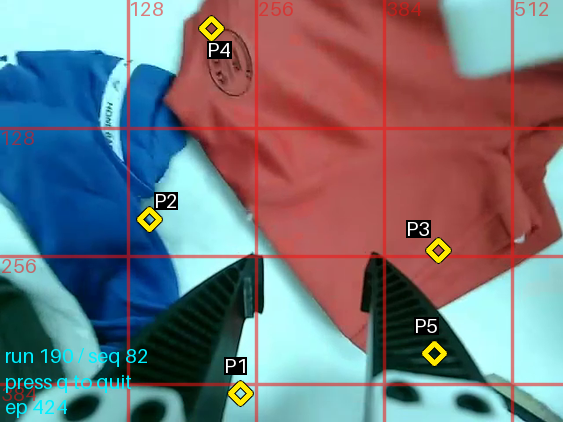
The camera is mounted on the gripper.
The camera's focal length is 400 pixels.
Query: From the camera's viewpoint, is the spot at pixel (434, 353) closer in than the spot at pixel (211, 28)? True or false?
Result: True.
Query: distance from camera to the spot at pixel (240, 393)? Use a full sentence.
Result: The spot at pixel (240, 393) has a depth from the camera of 24.8 centimeters.
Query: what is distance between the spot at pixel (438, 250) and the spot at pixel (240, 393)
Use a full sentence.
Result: The spot at pixel (438, 250) and the spot at pixel (240, 393) are 14.8 centimeters apart.
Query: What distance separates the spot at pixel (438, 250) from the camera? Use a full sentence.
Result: The camera sees the spot at pixel (438, 250) at a depth of 21.4 centimeters.
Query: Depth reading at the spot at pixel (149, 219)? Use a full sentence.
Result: In this image, the depth of the spot at pixel (149, 219) is roughly 23.8 centimeters.
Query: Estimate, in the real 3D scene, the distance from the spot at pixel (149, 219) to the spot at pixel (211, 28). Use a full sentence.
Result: The actual distance between the spot at pixel (149, 219) and the spot at pixel (211, 28) is close to 11.3 centimeters.
